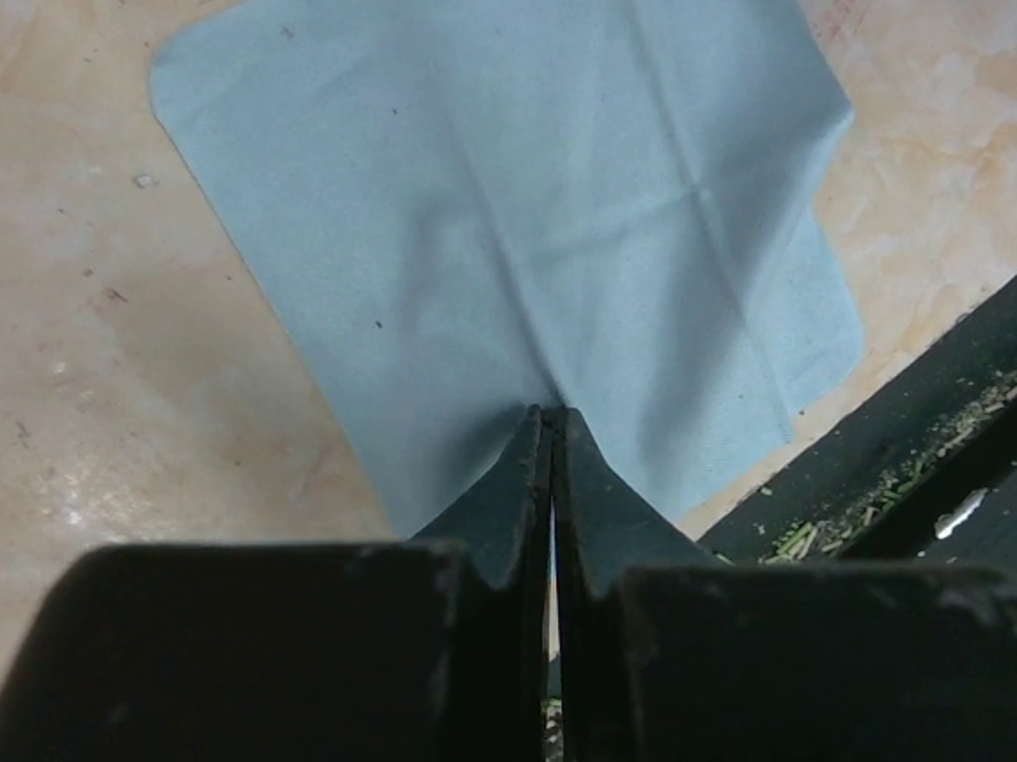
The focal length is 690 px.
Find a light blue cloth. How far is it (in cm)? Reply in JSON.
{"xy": [509, 155], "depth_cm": 14.6}
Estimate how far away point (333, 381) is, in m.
0.14
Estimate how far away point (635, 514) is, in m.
0.09
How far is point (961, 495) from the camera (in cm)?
18.5
